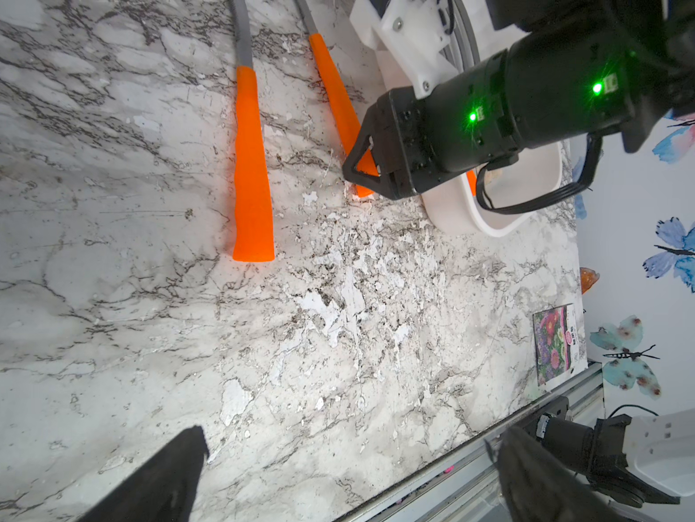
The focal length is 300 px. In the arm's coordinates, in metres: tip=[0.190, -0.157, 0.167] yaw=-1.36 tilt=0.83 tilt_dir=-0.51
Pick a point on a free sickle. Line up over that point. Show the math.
Free sickle: at (253, 185)
Where the gripper would land: (222, 365)
Offset right in the picture ≈ 0.013 m
Offset up in the picture ≈ 0.126 m
Picture right, in the arm's axes = (cos(yaw), sin(yaw)) = (cos(-1.36), sin(-1.36)) = (0.209, -0.978)
Picture up, in the arm's axes = (-sin(yaw), cos(yaw)) = (0.978, 0.209)
Move = offset right · picture right + offset up · picture up = 0.013 · (0.209, -0.978) + 0.126 · (0.978, 0.209) = (0.126, 0.014) m
Target = tip + move = (0.190, -0.157) + (0.126, 0.014) = (0.316, -0.143) m
Distance to move = √(0.126² + 0.014²) = 0.127 m
Lined up to begin with (within 0.02 m)? 0.127 ≥ 0.02, so no
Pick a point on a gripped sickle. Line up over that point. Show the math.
Gripped sickle: at (333, 87)
Where the gripper would land: (222, 365)
Offset right in the picture ≈ 0.087 m
Offset up in the picture ≈ 0.234 m
Picture right, in the arm's axes = (cos(yaw), sin(yaw)) = (cos(-1.36), sin(-1.36)) = (0.209, -0.978)
Picture up, in the arm's axes = (-sin(yaw), cos(yaw)) = (0.978, 0.209)
Move = offset right · picture right + offset up · picture up = 0.087 · (0.209, -0.978) + 0.234 · (0.978, 0.209) = (0.247, -0.036) m
Target = tip + move = (0.190, -0.157) + (0.247, -0.036) = (0.437, -0.193) m
Distance to move = √(0.247² + (-0.036)²) = 0.250 m
Lined up to begin with (within 0.02 m)? 0.250 ≥ 0.02, so no
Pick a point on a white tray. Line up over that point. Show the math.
White tray: at (465, 217)
Where the gripper would land: (222, 365)
Offset right in the picture ≈ 0.216 m
Offset up in the picture ≈ 0.125 m
Picture right, in the arm's axes = (cos(yaw), sin(yaw)) = (cos(-1.36), sin(-1.36)) = (0.209, -0.978)
Picture up, in the arm's axes = (-sin(yaw), cos(yaw)) = (0.978, 0.209)
Move = offset right · picture right + offset up · picture up = 0.216 · (0.209, -0.978) + 0.125 · (0.978, 0.209) = (0.167, -0.185) m
Target = tip + move = (0.190, -0.157) + (0.167, -0.185) = (0.357, -0.342) m
Distance to move = √(0.167² + (-0.185)²) = 0.249 m
Lined up to begin with (within 0.02 m)? 0.249 ≥ 0.02, so no
